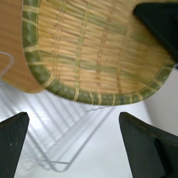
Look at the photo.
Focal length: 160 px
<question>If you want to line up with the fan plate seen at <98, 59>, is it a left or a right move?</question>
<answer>right</answer>
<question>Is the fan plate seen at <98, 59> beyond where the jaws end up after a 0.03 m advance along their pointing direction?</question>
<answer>yes</answer>
